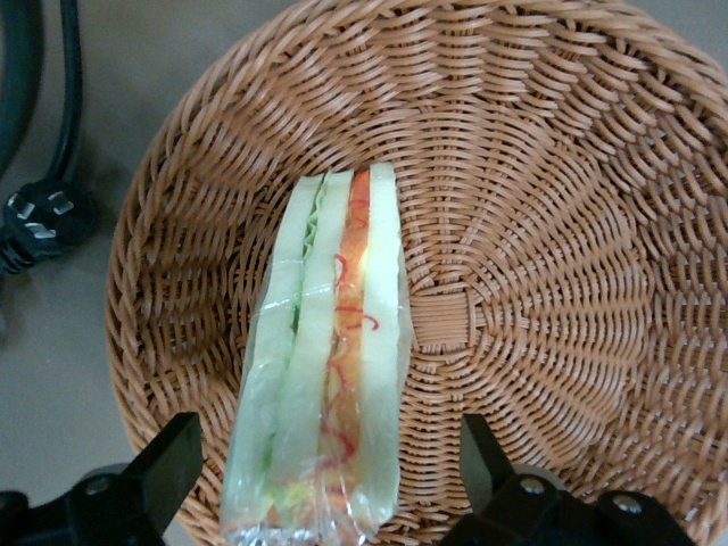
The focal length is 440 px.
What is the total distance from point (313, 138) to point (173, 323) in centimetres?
11.0

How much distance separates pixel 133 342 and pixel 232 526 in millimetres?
101

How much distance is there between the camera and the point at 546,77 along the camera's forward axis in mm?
195

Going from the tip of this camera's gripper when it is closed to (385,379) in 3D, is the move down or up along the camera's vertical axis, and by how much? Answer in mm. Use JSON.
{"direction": "up", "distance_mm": 20}

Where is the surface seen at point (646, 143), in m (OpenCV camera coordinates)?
(0.124, -0.060, 0.195)

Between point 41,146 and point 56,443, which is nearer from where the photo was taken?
point 41,146

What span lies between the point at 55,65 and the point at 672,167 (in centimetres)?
30.3

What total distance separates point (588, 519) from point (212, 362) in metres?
0.180

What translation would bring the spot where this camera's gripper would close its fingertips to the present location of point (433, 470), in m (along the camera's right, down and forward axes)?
(0.048, 0.049, 0.070)

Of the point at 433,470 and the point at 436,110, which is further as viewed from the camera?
the point at 433,470

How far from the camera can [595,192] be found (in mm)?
217

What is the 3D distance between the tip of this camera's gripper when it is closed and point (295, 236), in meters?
0.074

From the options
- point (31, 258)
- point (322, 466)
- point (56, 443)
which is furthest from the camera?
point (56, 443)

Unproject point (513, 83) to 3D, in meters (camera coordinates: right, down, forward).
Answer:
(0.068, -0.090, 0.202)

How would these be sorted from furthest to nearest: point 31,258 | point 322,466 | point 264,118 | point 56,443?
point 56,443, point 31,258, point 264,118, point 322,466

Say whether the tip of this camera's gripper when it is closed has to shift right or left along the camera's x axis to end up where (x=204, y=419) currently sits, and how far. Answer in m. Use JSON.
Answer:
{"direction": "left", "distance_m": 0.066}

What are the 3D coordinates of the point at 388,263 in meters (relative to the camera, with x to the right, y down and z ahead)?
(0.008, -0.006, 0.167)

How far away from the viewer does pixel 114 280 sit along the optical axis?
7.26 inches

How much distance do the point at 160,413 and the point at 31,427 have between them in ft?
0.382

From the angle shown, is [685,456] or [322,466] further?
[685,456]

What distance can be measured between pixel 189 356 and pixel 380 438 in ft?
0.398

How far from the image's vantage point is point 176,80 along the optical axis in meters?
0.227

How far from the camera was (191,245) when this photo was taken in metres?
0.205

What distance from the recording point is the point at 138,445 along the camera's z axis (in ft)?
0.635

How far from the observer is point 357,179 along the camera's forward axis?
0.197 m

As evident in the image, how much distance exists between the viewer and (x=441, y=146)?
21.4 centimetres

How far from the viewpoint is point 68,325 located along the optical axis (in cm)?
24.4
